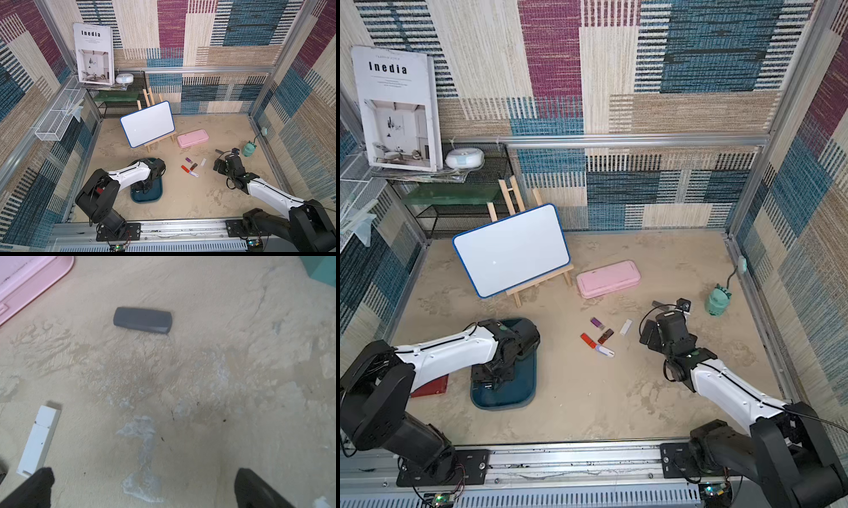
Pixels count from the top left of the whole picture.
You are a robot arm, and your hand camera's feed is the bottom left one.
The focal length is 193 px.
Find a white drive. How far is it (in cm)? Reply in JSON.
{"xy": [40, 440], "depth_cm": 16.9}
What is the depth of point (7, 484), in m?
0.173
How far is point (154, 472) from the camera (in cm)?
14.7
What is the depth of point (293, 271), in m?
0.164
